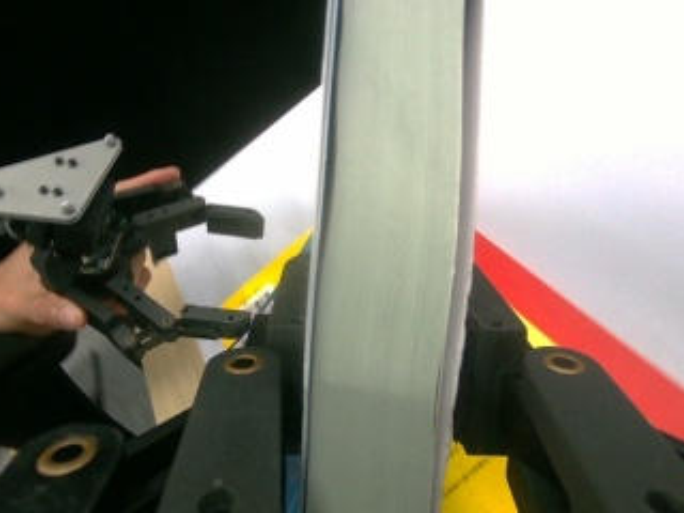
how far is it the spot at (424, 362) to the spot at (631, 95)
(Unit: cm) about 32.0 cm
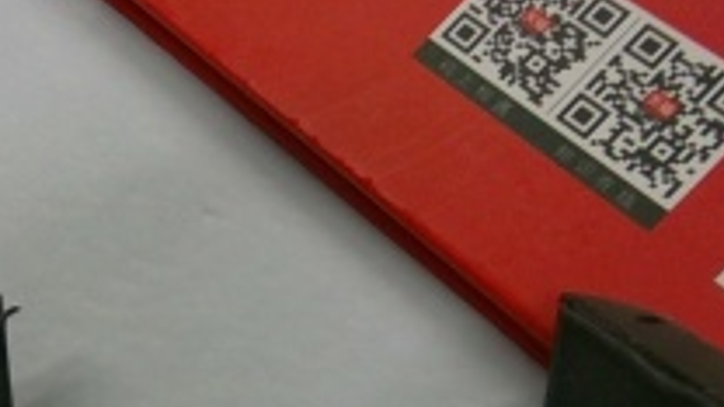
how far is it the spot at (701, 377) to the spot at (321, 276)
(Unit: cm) about 5.6 cm
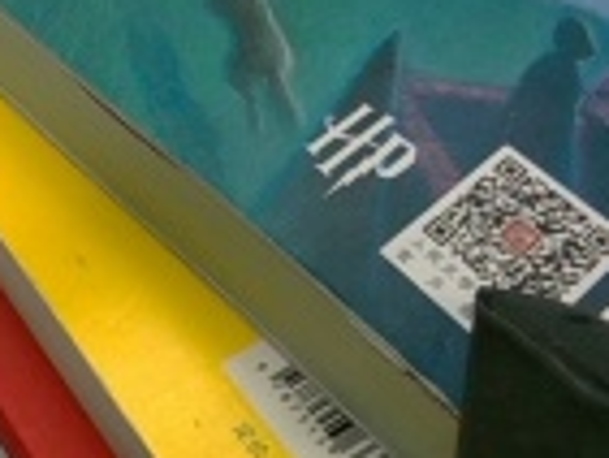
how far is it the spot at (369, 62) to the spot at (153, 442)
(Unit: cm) about 6.2 cm
